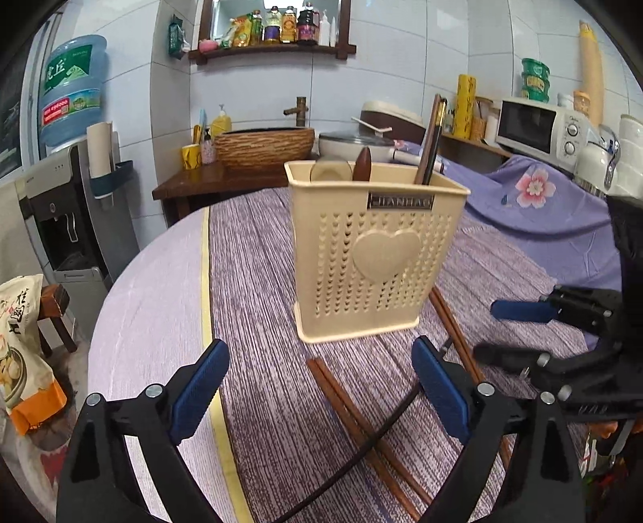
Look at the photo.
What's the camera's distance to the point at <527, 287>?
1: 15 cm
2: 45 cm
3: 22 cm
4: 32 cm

4: 32 cm

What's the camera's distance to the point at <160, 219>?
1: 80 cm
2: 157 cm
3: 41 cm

1: 80 cm

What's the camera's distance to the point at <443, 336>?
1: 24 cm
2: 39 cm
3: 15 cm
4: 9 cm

1: 24 cm

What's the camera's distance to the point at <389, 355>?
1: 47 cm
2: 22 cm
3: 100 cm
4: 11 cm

2: 22 cm

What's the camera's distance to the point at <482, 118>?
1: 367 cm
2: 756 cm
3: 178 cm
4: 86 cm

4: 86 cm

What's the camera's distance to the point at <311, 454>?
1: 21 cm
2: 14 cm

2: 14 cm

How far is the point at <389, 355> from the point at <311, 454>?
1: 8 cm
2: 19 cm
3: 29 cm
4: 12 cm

4: 12 cm

